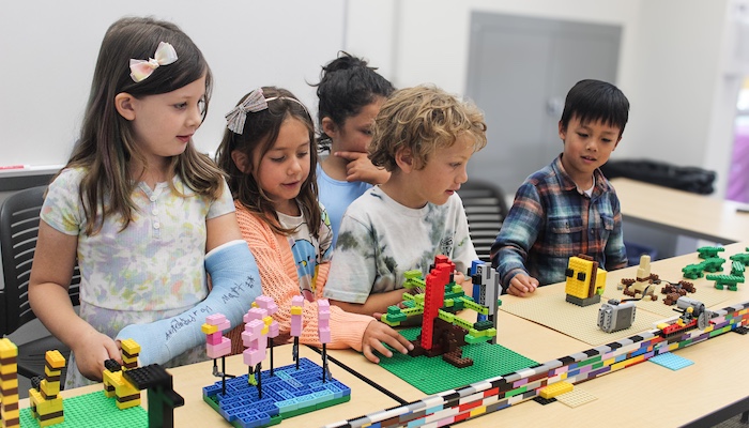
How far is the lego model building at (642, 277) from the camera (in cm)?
190.4
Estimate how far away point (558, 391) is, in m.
1.352
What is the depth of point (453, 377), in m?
1.368
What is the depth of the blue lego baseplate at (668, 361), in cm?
153.7
